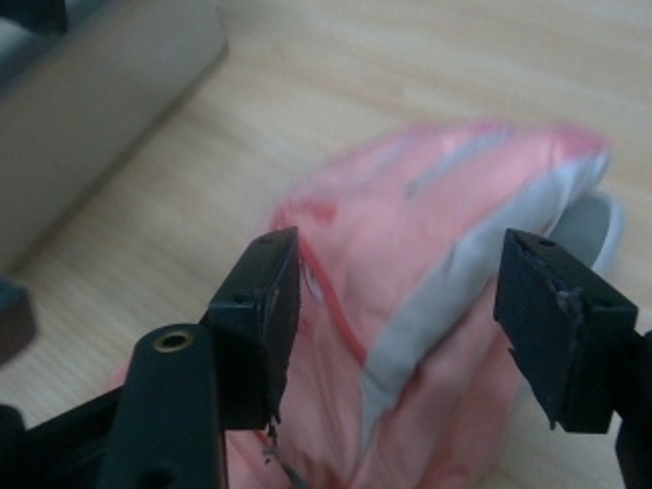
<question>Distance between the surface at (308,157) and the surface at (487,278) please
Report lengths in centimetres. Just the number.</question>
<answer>17.2</answer>
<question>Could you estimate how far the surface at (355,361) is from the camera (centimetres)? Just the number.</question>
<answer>10.8</answer>
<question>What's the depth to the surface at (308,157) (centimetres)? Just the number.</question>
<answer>25.2</answer>
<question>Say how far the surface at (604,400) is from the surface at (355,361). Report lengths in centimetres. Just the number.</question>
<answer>5.5</answer>
